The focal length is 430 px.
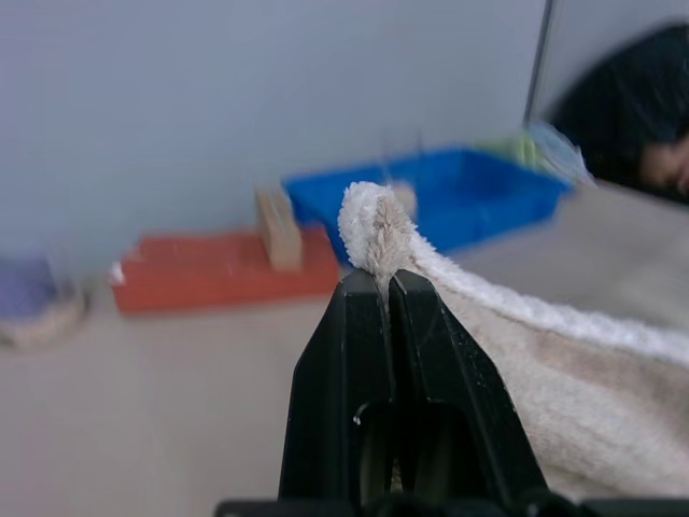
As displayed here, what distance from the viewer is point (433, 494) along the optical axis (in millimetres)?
64

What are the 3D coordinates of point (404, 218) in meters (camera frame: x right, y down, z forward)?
(0.014, -0.010, 0.099)

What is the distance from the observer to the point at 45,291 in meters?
0.401

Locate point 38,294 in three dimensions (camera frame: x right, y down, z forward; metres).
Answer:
(-0.288, 0.032, 0.395)

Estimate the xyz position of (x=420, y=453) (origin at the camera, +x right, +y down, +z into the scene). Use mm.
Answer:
(12, 29, 64)

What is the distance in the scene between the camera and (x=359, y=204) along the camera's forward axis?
9.9 centimetres

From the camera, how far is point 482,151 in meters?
0.734

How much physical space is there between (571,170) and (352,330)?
2.480ft

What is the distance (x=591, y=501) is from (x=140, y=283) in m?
0.448

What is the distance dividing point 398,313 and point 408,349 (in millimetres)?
10

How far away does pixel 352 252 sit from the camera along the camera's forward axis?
98 mm

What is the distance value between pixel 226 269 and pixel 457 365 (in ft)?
1.398

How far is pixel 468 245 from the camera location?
1.913ft

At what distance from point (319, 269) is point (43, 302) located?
27.1cm

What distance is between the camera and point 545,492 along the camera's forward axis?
0.177 ft

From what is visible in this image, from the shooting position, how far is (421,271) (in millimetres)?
113

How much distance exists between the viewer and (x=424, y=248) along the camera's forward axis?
0.121 m

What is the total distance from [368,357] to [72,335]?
487 mm
